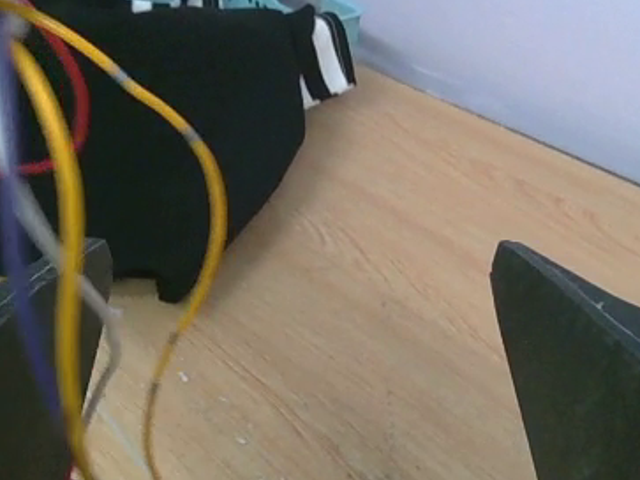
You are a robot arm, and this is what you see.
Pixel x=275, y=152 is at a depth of 49.3 centimetres.
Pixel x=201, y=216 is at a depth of 44.7 centimetres.
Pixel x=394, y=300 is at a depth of 44.5 centimetres.
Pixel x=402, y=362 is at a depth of 40.5 centimetres.
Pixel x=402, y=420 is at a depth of 37.5 centimetres.
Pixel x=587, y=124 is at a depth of 61.3 centimetres.
